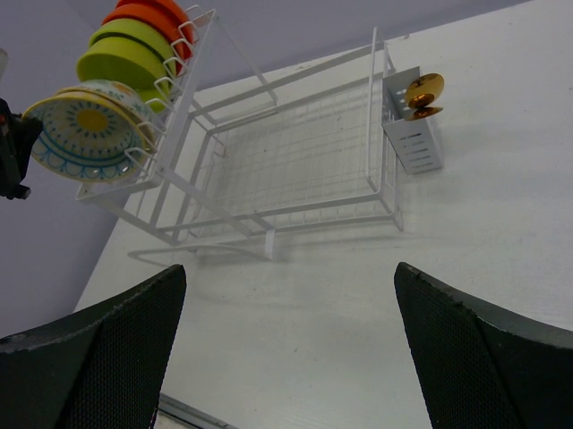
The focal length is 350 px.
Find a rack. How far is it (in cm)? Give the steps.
Pixel: (309, 161)
Opposite edges: (238, 43), (240, 251)
Apparent span = sqrt((240 - 238)^2 + (251 - 43)^2) = 208 px
Actual span: about 33.4 cm
Depth = focal length * actual span / apparent span = 350 * 33.4 / 208 = 56.2 cm
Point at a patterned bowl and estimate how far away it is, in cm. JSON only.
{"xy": [84, 138], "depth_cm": 42.1}
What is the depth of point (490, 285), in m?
0.392
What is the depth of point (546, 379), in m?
0.060
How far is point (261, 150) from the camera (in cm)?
69.4
